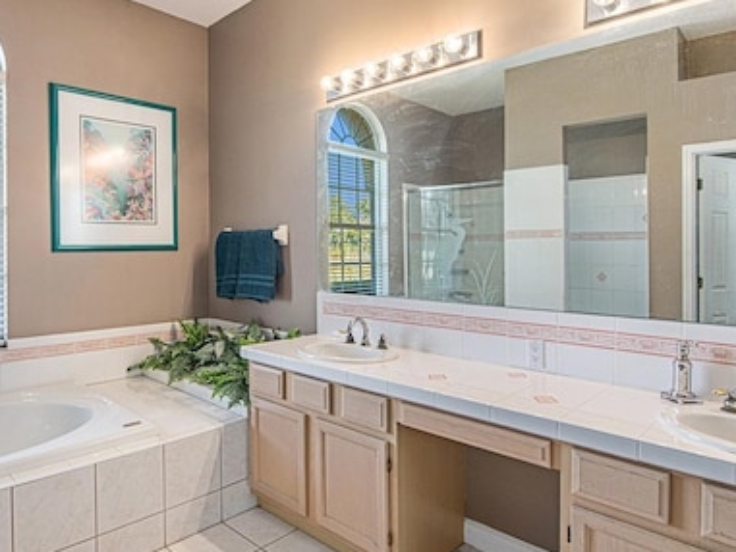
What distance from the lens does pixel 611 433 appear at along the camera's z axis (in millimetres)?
1450

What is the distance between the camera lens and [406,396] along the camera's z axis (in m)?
1.90

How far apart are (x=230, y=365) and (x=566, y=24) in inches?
91.2

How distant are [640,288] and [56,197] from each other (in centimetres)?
297

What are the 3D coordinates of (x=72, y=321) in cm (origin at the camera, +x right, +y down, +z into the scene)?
(-181, 27, 295)

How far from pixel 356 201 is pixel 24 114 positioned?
1970 millimetres

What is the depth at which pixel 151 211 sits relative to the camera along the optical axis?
10.8ft

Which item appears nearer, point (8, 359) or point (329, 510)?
point (329, 510)

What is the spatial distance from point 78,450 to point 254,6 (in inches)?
109

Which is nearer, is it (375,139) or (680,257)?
(680,257)

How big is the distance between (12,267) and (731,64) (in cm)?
334

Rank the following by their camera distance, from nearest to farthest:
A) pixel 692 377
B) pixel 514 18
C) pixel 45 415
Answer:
pixel 692 377
pixel 514 18
pixel 45 415

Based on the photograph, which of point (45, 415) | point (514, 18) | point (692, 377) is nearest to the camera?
point (692, 377)

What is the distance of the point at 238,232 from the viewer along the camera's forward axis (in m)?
3.31

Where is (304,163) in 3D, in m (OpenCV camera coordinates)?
(-0.39, -0.67, 2.95)

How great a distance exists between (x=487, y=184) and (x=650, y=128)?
609mm

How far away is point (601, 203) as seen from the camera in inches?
76.9

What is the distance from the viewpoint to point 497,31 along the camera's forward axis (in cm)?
217

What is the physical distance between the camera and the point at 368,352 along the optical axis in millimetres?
2477

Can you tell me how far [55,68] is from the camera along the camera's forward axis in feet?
9.07

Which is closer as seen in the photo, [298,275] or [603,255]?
[603,255]

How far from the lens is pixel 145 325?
330 centimetres

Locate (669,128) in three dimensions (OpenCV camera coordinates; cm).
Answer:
(98, -50, 180)
